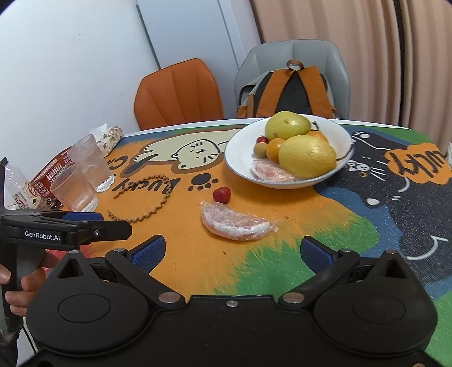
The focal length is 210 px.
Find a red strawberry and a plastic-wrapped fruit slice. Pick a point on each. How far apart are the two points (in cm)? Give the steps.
Red strawberry: pixel (222, 195), depth ≈ 29.6 cm
Plastic-wrapped fruit slice: pixel (236, 223), depth ≈ 24.9 cm
Offset across the image ≈ 3.7 cm
Depth offset = 29.6 - 24.9 = 4.7 cm
Total distance = sqrt(offset across the image^2 + depth offset^2) = sqrt(3.7^2 + 4.7^2) = 6.0 cm
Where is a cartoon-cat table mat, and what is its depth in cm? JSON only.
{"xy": [198, 254], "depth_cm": 25.3}
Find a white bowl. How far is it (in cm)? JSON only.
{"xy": [240, 152], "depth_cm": 35.8}
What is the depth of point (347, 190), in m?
0.266
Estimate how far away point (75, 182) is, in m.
0.339
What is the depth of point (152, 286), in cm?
6.1
